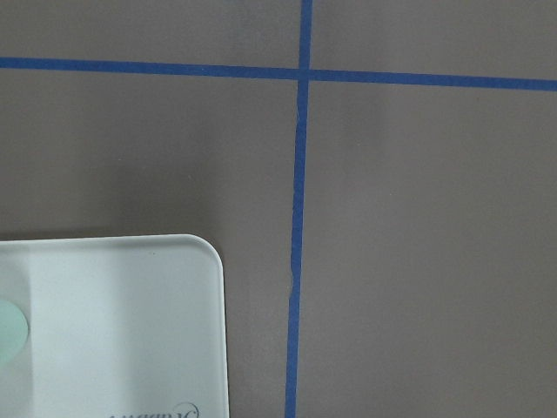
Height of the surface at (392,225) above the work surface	0mm
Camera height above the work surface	380mm
